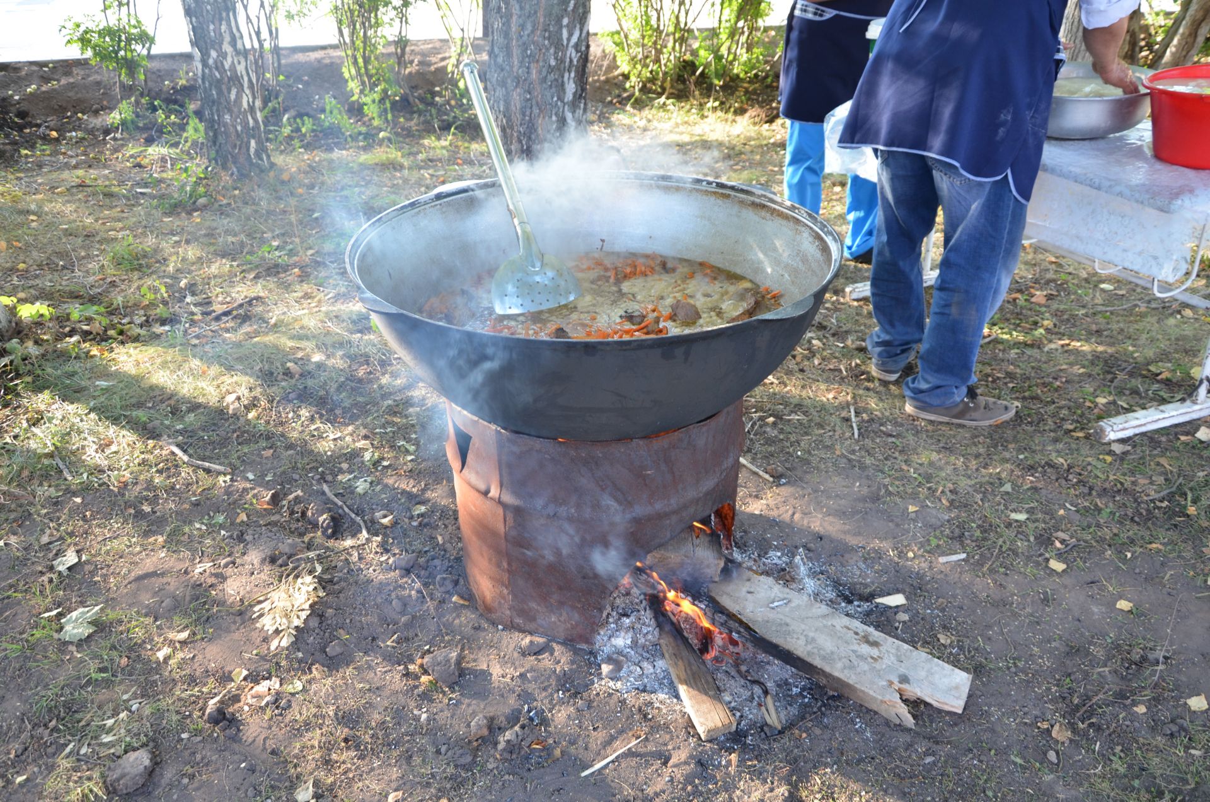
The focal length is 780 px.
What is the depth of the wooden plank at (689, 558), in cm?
236.1
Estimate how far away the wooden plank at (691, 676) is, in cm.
222.7
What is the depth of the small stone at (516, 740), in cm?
217.2
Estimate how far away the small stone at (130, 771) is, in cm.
207.8
